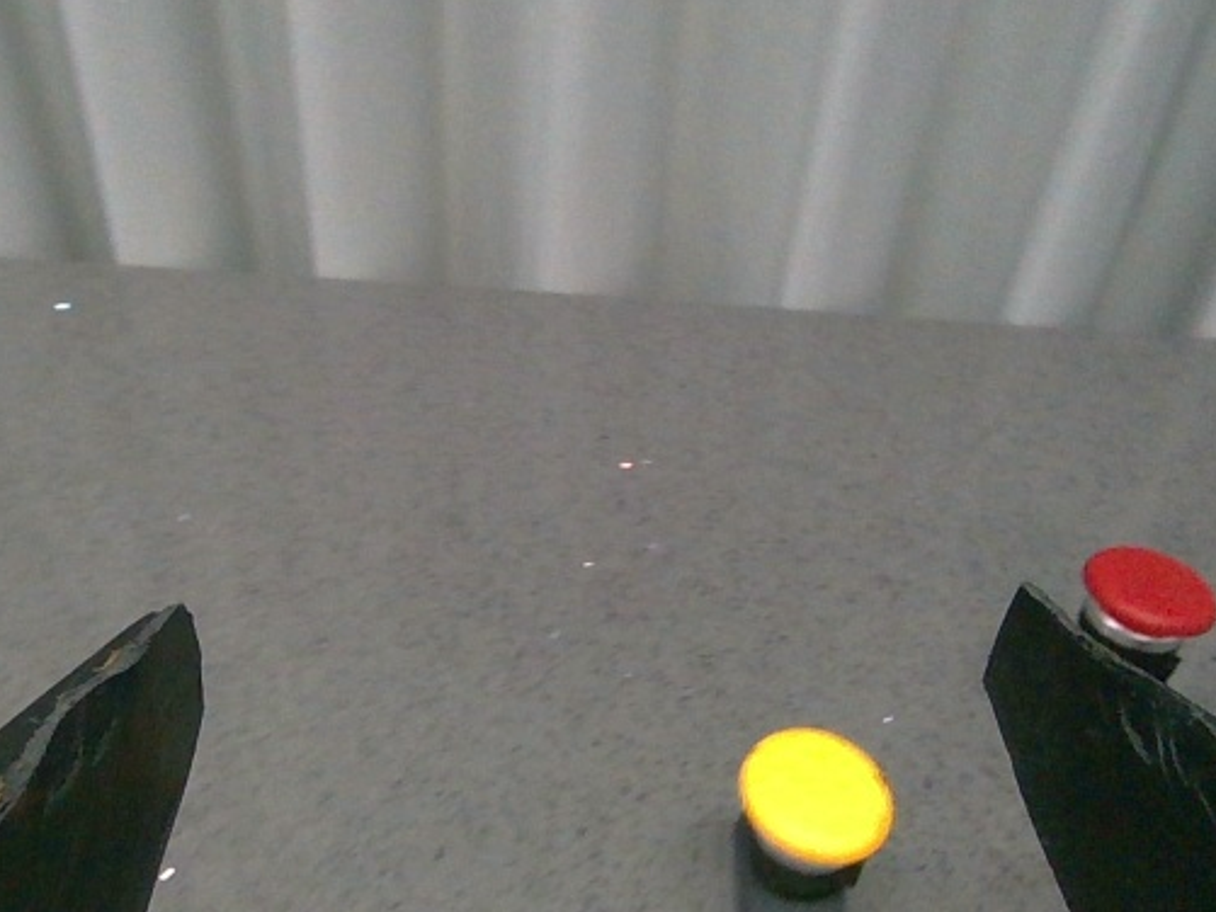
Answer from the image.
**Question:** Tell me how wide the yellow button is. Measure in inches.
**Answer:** About 1.5 inches

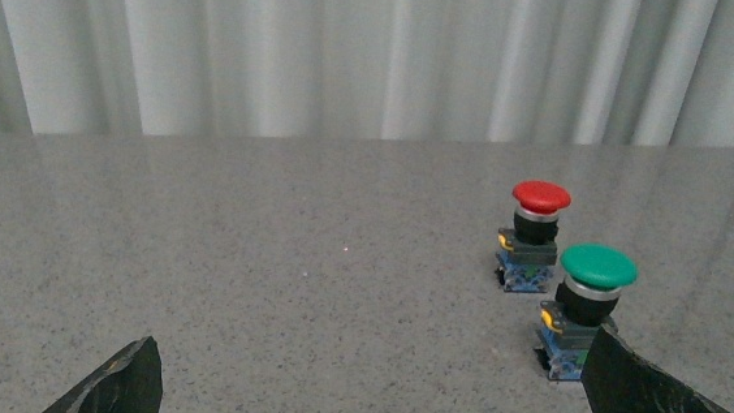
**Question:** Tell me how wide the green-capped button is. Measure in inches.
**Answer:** About 1.4 inches

